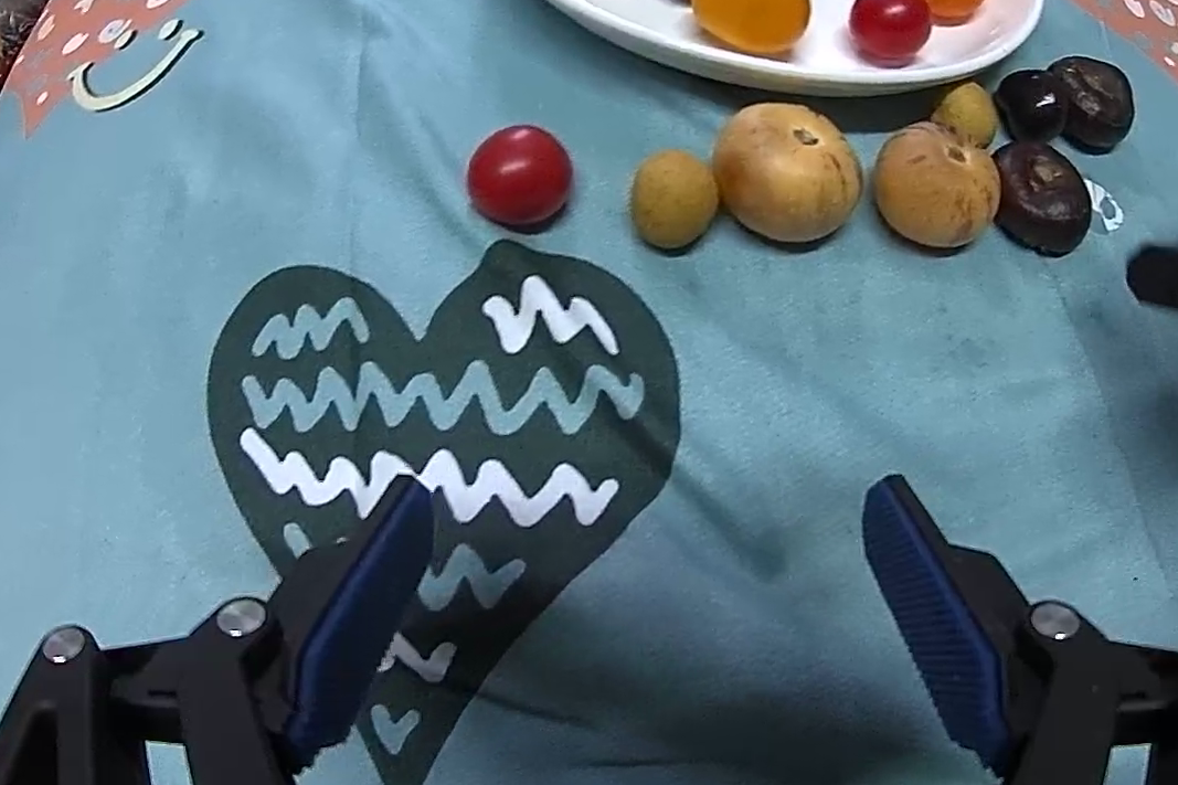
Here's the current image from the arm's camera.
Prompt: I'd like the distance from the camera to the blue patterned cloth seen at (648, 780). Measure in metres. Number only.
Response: 0.134

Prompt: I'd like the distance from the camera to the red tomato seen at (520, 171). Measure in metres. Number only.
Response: 0.192

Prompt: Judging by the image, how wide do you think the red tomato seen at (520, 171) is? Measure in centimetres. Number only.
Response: 3.1

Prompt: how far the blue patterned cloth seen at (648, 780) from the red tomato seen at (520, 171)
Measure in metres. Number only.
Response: 0.168

